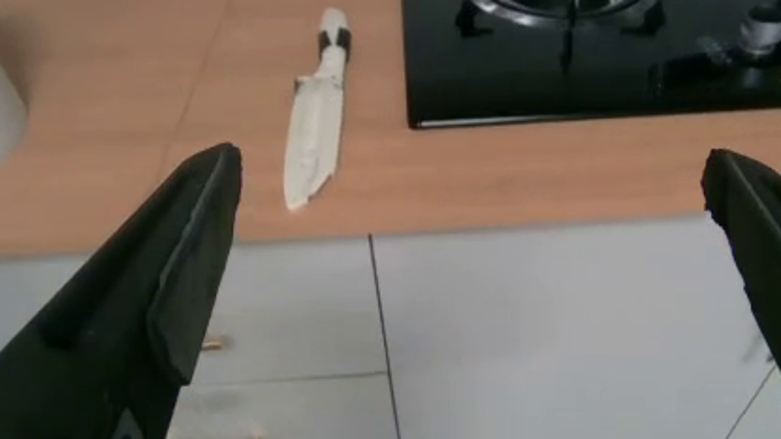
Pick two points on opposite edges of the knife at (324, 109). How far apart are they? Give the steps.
True size ≈ 4.4 cm
Endpoints: (292, 106), (343, 112)
Apparent size = √((343 - 292)² + (112 - 106)²) = 51 px
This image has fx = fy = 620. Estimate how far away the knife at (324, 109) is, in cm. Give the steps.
Depth = focal length · true size / apparent size = 620 · 4.4 / 51 = 53.5 cm
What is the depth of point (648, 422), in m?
0.783
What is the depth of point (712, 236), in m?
0.472
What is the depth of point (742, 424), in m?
0.790
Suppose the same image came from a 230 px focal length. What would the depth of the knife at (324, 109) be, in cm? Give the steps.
Depth = focal length · true size / apparent size = 230 · 4.4 / 51 = 19.8 cm
